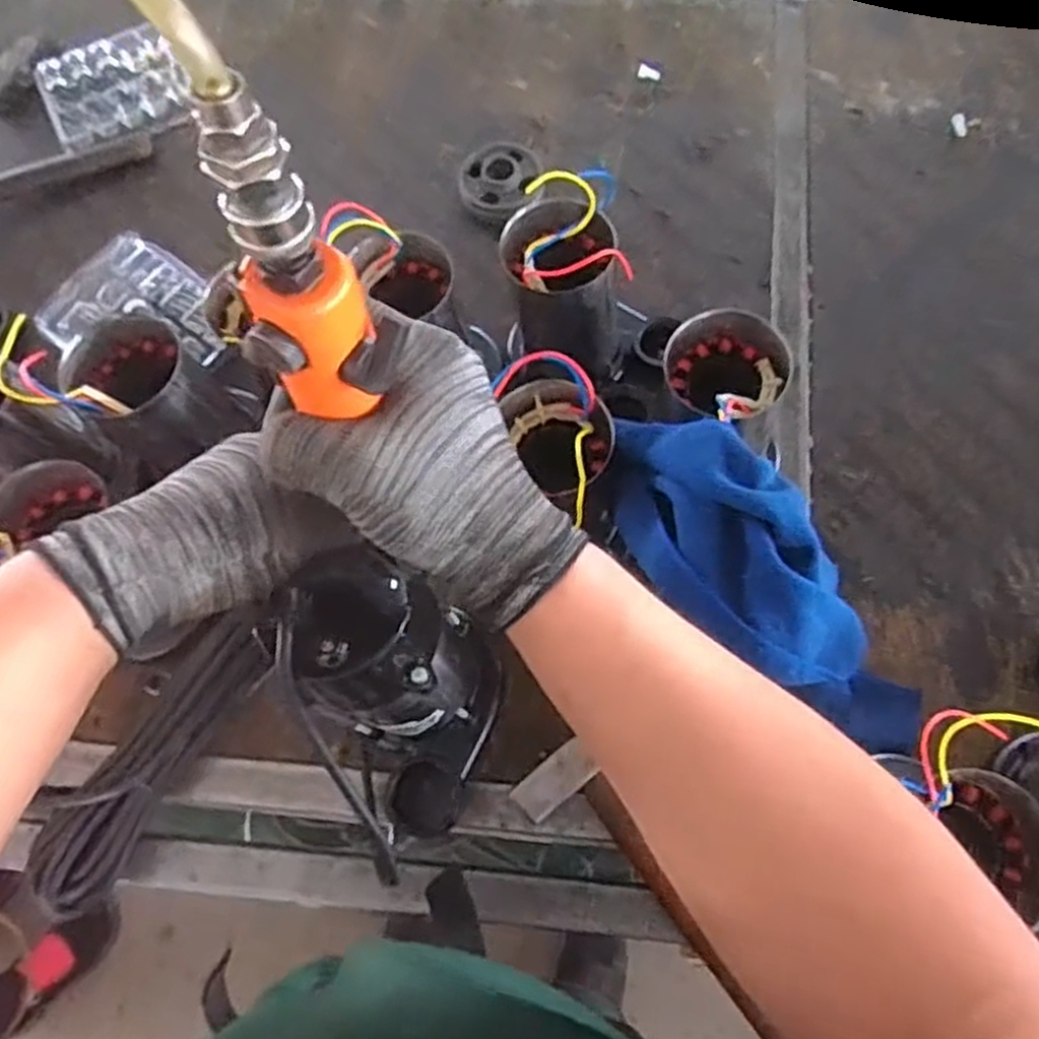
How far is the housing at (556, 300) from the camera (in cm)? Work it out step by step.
Edge pixels: (551, 195), (600, 384)
True size ≈ 17.1 cm
Size in pixels = √((600 − 551)² + (384 − 195)²) = 195 px
Focal length ≈ 800 px
Distance = focal length × true size ÷ size in pixels = 800 × 17.1 ÷ 195 = 70.2 cm
